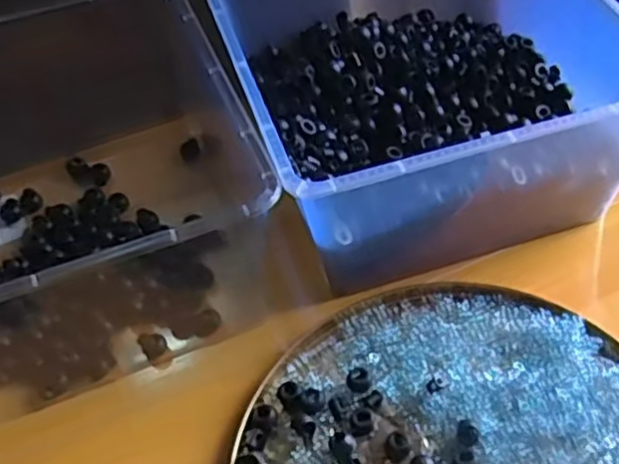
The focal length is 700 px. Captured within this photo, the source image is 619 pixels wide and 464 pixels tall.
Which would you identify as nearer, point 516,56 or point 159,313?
point 159,313

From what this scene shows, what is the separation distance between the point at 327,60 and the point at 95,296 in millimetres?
267

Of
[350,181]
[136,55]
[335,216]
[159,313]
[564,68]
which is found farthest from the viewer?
[136,55]

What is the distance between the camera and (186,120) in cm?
69.7

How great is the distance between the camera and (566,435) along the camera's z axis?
43.6 centimetres

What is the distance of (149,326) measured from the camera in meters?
0.53

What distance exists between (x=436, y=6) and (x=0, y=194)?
1.515ft

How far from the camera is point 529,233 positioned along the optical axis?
1.844ft

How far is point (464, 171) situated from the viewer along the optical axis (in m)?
0.48

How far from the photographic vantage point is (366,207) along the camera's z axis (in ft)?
1.61

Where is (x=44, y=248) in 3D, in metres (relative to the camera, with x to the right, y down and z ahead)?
(-0.215, 0.015, 0.598)

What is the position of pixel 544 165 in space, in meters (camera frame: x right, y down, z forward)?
(0.174, -0.048, 0.501)

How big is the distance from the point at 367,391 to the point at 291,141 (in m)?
0.21

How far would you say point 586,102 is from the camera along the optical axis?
0.58 metres

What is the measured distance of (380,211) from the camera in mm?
494

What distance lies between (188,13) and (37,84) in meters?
0.42

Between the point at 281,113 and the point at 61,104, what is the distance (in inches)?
18.35

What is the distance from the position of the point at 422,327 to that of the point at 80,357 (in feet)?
0.82

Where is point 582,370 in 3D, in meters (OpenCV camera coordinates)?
(0.190, 0.097, 0.461)

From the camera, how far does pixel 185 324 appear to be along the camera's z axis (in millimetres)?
538

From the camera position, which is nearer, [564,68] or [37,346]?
[37,346]

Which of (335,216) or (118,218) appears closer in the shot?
(335,216)

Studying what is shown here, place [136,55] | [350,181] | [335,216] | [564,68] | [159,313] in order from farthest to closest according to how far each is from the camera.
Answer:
1. [136,55]
2. [564,68]
3. [159,313]
4. [335,216]
5. [350,181]
